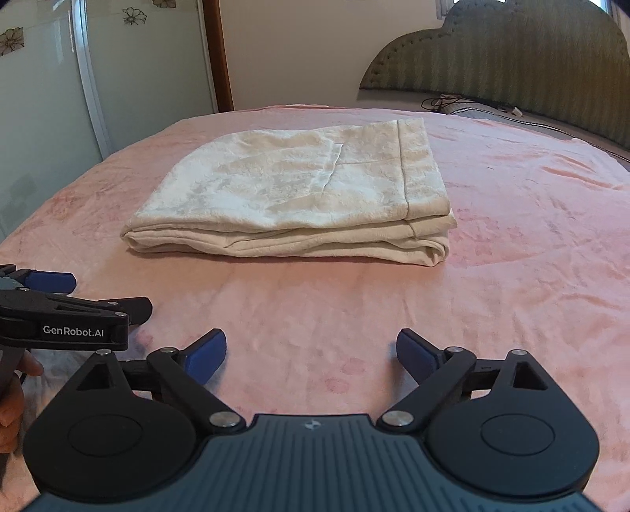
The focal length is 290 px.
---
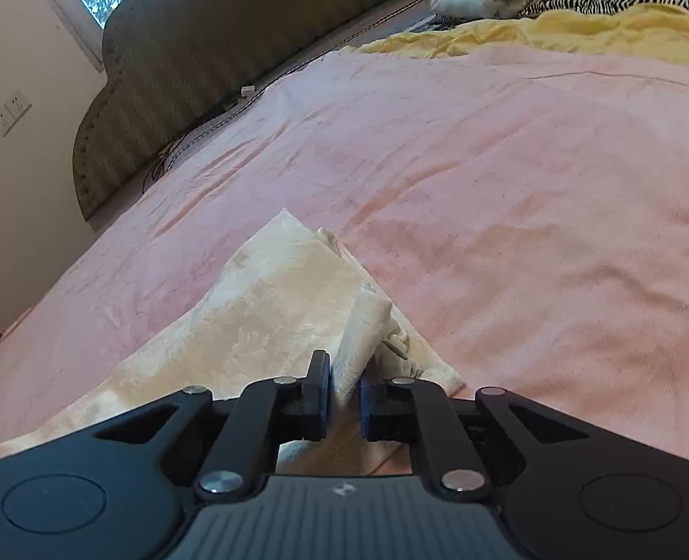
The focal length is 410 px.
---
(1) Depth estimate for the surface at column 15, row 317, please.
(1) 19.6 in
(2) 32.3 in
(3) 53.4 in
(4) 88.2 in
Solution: 3
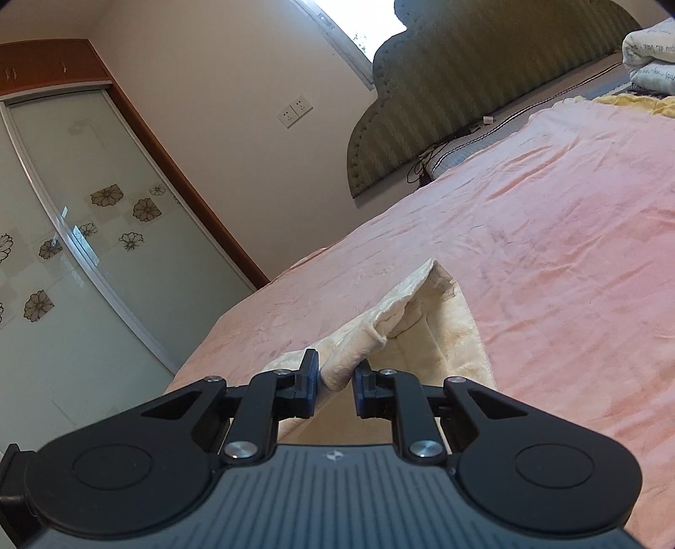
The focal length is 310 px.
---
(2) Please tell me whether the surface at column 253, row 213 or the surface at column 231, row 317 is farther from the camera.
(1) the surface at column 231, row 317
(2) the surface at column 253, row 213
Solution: 2
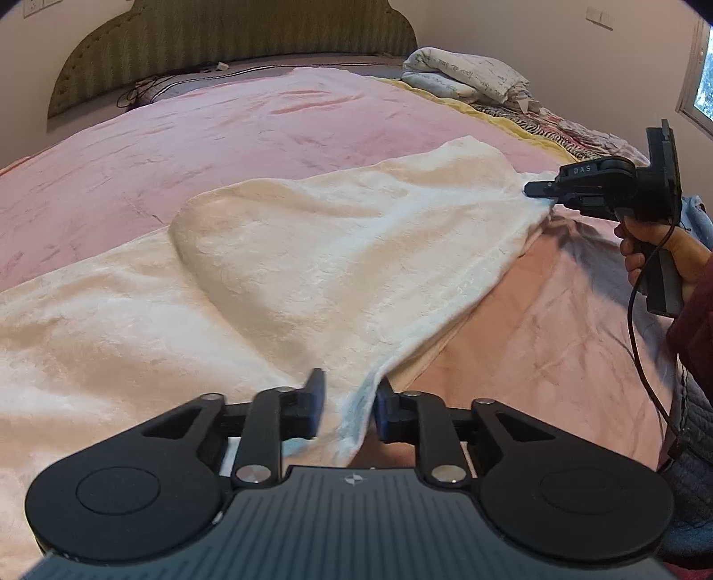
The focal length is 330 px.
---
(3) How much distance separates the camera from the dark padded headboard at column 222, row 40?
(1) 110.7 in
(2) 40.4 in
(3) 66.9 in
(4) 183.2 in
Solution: 2
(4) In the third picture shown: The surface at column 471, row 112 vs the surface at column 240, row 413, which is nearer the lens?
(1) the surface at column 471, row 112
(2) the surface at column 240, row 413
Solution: 2
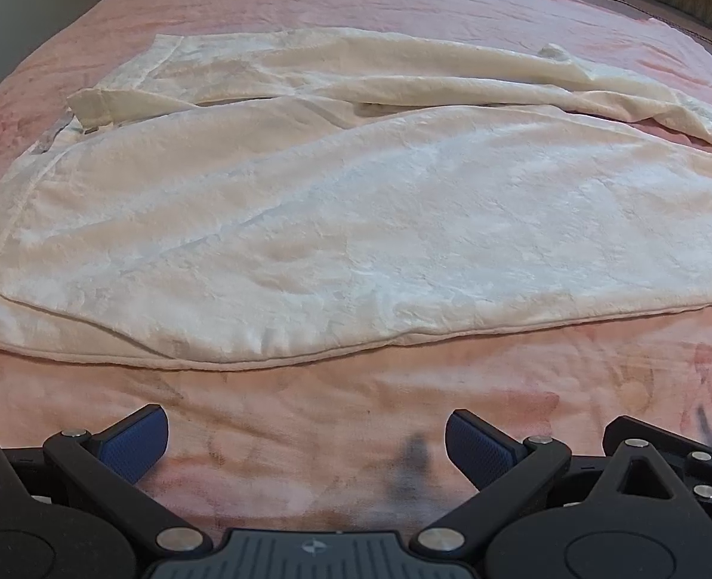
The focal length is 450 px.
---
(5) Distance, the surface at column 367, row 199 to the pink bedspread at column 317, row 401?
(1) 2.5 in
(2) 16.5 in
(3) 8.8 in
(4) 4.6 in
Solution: 4
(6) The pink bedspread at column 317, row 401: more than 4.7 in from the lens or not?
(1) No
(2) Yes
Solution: 2
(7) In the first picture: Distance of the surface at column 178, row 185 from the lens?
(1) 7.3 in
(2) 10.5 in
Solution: 2
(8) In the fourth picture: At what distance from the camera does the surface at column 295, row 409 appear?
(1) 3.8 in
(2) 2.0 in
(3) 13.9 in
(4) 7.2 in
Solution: 1
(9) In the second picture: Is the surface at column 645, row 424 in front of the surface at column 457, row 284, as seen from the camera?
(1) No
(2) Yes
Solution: 2
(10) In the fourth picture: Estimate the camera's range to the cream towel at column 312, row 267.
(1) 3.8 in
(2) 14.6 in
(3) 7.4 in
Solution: 3
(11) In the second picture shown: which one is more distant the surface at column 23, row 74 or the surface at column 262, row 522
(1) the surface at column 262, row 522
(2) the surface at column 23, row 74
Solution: 2
